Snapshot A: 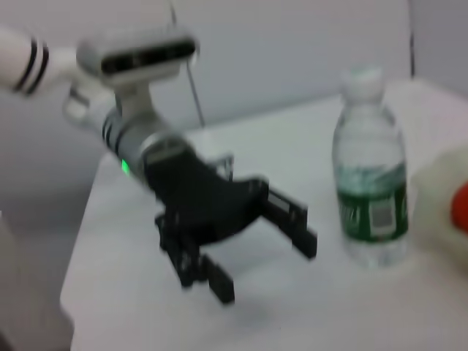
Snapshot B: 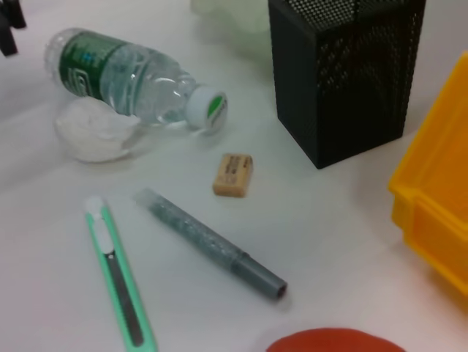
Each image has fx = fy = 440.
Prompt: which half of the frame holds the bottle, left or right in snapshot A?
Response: Right

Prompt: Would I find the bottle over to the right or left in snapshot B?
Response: Left

